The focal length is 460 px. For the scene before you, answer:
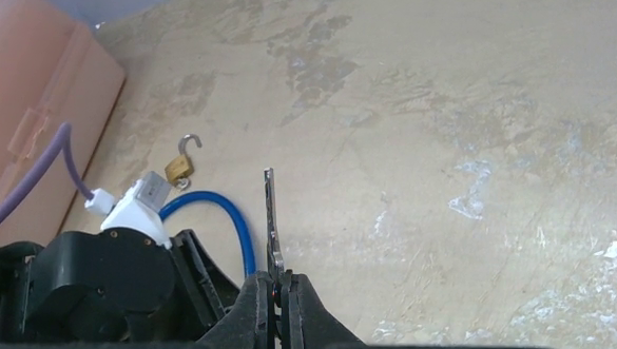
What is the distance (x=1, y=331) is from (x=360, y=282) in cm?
28.5

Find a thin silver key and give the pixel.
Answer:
(272,223)

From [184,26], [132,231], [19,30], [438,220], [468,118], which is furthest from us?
[184,26]

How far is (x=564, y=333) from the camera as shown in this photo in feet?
1.099

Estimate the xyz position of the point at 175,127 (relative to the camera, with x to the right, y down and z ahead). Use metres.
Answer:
(-0.196, -0.069, 0.666)

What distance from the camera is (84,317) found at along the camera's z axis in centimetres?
23.8

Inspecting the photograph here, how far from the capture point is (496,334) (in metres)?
0.353

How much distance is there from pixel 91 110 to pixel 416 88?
0.511 m

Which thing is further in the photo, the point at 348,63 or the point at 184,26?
the point at 184,26

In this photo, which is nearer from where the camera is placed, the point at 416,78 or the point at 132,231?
the point at 132,231

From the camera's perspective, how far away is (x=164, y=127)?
0.679 meters

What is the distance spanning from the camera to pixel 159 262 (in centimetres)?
26.6

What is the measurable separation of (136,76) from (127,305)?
0.634 m

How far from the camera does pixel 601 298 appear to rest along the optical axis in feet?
1.101

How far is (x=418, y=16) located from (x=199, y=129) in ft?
1.044

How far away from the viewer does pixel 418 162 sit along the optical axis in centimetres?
45.7

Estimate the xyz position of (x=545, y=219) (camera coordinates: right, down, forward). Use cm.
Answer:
(19.3, 3.7, 37.9)

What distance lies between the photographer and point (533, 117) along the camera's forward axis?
1.400ft
